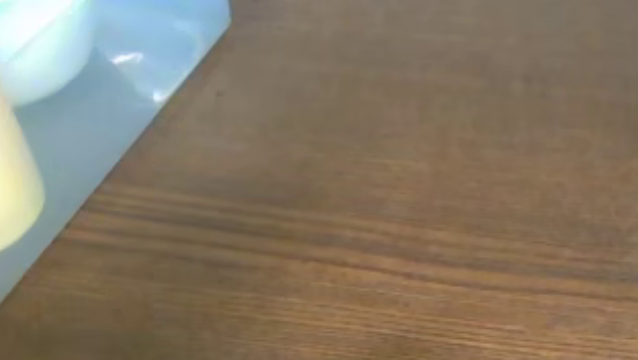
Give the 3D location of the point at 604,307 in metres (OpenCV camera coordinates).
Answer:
(0.113, 0.050, 0.247)

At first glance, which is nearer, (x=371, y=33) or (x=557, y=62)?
(x=557, y=62)

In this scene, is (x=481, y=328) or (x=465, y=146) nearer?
(x=481, y=328)

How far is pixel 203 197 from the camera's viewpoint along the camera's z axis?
1.021 feet

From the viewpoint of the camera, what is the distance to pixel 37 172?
0.280 meters

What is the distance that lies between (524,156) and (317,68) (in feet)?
0.420

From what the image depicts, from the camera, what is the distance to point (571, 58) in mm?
367

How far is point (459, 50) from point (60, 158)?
217mm

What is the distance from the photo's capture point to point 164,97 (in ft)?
1.168

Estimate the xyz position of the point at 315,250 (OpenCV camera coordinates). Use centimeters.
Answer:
(0.0, 3.0, 28.3)

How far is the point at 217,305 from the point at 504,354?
0.113 metres

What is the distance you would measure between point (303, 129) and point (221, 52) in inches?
3.41

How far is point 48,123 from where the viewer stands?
0.909 feet

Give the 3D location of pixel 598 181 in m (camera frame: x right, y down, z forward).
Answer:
(0.130, 0.000, 0.297)

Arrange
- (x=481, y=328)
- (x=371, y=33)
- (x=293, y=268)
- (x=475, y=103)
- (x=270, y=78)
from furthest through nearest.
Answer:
(x=371, y=33) > (x=270, y=78) > (x=475, y=103) > (x=293, y=268) > (x=481, y=328)

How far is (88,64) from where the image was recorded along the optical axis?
0.290m

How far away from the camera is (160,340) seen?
25.8 cm

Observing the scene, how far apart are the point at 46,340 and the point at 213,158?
11.1 cm

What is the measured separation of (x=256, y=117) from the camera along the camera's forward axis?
350 millimetres

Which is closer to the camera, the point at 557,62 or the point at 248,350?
the point at 248,350

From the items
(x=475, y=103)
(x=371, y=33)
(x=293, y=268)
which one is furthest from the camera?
(x=371, y=33)

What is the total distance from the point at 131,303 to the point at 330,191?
97mm

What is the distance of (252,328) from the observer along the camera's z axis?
0.845 ft
